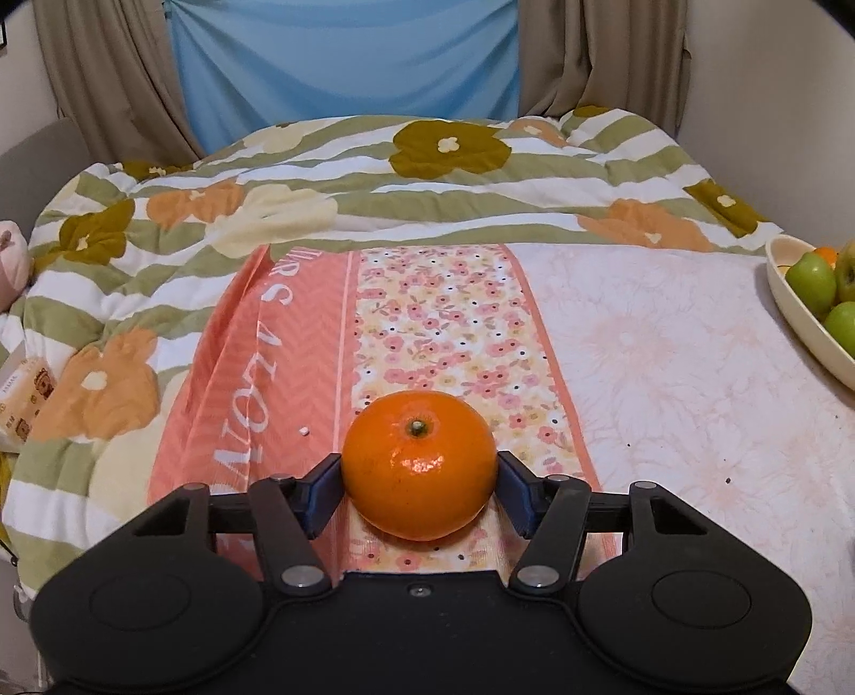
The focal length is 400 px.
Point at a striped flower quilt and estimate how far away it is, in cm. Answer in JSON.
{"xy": [373, 177], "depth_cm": 74.4}
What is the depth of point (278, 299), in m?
0.23
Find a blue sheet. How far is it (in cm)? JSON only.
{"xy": [342, 58], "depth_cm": 99.6}
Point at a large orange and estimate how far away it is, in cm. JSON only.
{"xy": [420, 464], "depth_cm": 12.8}
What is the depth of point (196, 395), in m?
0.15
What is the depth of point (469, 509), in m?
0.13
